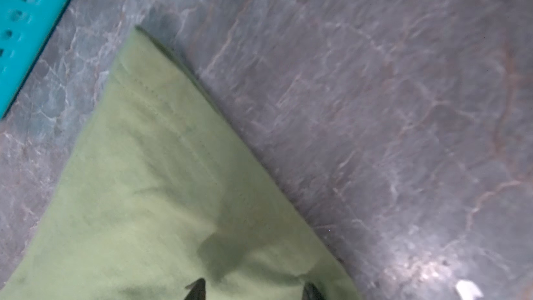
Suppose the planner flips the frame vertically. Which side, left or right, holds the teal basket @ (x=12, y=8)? left
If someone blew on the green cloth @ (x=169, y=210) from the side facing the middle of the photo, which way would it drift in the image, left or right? left
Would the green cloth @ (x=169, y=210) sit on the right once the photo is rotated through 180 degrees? yes
